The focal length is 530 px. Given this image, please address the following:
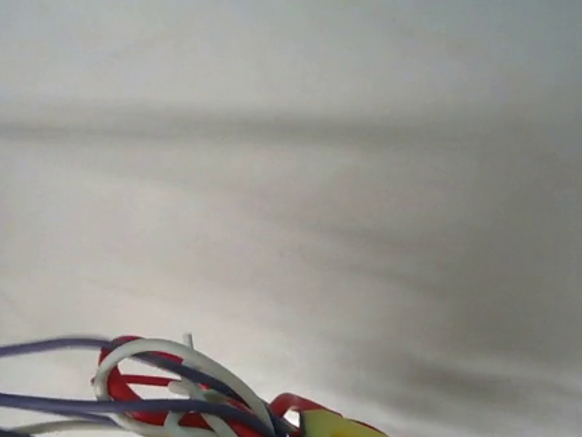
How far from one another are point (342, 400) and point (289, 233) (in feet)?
0.166

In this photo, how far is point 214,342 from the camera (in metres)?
0.163

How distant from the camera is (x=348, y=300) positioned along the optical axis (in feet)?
0.490

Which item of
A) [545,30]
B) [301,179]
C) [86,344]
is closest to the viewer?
[545,30]

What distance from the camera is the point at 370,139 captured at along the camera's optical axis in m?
0.148

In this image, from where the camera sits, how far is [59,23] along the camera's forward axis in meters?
0.185

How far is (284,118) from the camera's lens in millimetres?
156

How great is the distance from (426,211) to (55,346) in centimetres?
13.7

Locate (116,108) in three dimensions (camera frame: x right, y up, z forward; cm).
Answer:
(-5.8, 3.7, 17.6)

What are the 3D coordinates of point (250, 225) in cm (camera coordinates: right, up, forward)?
(-1.2, -0.2, 16.0)

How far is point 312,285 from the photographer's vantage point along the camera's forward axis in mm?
153

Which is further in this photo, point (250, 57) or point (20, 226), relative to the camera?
point (20, 226)

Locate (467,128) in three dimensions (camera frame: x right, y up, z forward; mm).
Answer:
(45, 23, 139)

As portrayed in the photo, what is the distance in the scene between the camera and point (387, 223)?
0.479ft

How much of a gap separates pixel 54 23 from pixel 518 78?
0.498 feet

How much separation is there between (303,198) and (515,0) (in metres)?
0.073

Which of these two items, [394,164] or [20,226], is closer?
[394,164]

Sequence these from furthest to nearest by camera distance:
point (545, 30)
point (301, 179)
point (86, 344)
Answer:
point (86, 344), point (301, 179), point (545, 30)

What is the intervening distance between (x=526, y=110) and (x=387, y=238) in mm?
47

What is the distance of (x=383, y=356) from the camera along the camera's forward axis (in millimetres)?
146

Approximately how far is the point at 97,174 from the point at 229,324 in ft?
0.227

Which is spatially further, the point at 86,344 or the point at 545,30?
the point at 86,344

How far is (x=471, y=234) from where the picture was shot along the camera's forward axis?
0.455 ft
